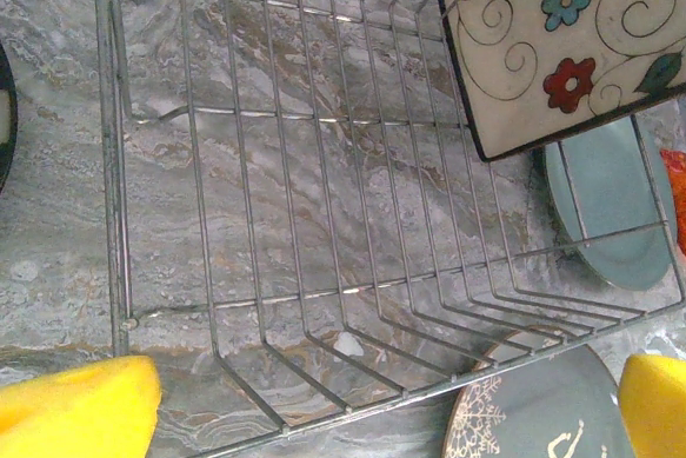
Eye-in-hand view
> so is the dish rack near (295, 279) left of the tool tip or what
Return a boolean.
True
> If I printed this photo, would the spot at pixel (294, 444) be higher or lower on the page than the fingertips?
Lower
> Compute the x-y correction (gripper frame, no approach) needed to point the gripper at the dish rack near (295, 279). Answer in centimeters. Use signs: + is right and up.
[-5.8, -9.6]
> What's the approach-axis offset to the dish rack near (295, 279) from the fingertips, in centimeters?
17.6
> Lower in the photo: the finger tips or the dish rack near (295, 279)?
The finger tips
